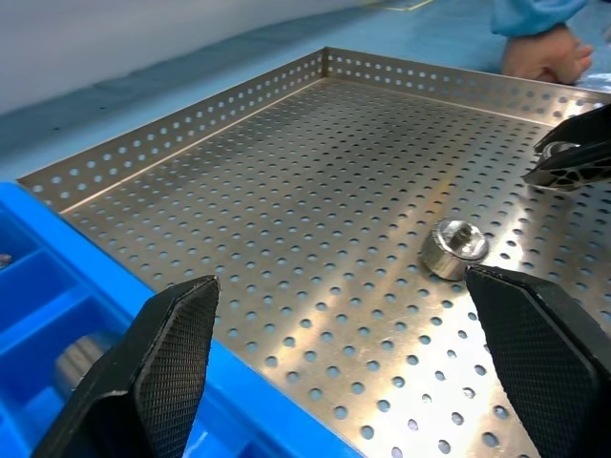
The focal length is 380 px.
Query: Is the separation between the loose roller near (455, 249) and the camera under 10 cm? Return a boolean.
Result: False
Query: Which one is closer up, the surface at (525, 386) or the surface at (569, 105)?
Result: The surface at (525, 386).
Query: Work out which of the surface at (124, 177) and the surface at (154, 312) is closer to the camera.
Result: The surface at (154, 312).
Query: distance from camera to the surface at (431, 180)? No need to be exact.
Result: 35 cm.
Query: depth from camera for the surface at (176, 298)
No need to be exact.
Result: 8 cm.
